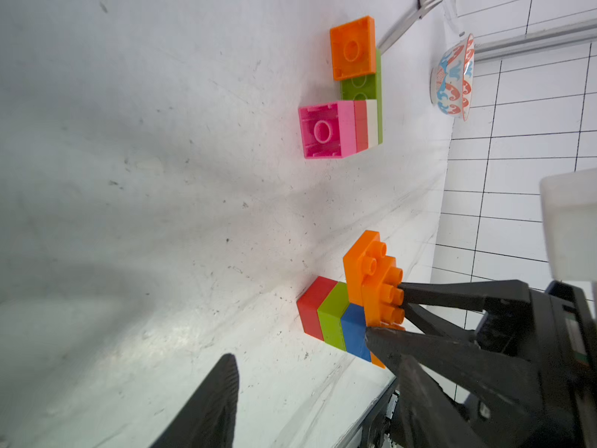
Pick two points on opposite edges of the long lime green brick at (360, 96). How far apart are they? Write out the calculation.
Real span: about 3.2 cm
Edges: (341, 97), (381, 96)
Apparent span = sqrt((381 - 341)^2 + (97 - 96)^2) = 40 px
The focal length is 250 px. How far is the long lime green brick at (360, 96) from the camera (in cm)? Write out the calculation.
Depth = focal length * real span / apparent span = 250 * 3.2 / 40 = 20.0 cm
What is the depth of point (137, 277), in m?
0.098
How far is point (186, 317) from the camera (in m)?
0.117
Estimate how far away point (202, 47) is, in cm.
10.9
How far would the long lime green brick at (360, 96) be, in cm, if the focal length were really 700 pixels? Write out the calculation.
Depth = focal length * real span / apparent span = 700 * 3.2 / 40 = 56.0 cm
